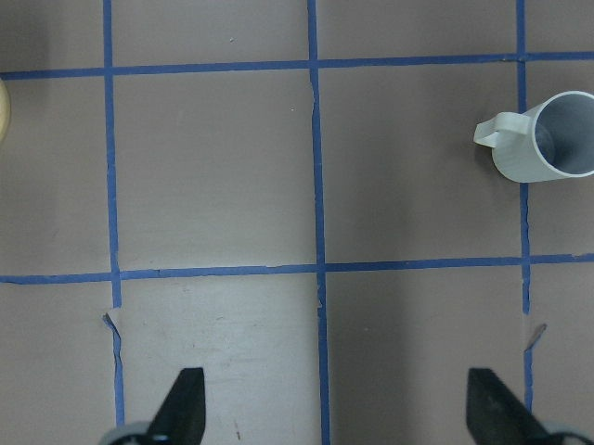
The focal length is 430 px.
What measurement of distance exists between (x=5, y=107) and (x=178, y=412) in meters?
0.51

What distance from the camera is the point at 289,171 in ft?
1.65

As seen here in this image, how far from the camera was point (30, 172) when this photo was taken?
0.50 meters

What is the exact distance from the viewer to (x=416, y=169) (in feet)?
1.66

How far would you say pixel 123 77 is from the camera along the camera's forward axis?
503 mm

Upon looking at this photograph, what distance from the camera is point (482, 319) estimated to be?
19.90 inches

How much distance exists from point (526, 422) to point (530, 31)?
0.53 meters

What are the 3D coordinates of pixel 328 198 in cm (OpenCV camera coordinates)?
(3.4, -3.0, 50.4)

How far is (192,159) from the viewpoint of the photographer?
0.50 meters

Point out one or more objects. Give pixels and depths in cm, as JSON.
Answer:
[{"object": "cup", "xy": [548, 134], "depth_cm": 49.1}]

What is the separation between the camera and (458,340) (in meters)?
0.51

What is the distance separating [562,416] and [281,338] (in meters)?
0.35

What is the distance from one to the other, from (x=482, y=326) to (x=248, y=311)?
10.83 inches

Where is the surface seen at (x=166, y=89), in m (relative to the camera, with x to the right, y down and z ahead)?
(-0.155, -0.158, 0.503)

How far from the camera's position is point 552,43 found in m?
0.50
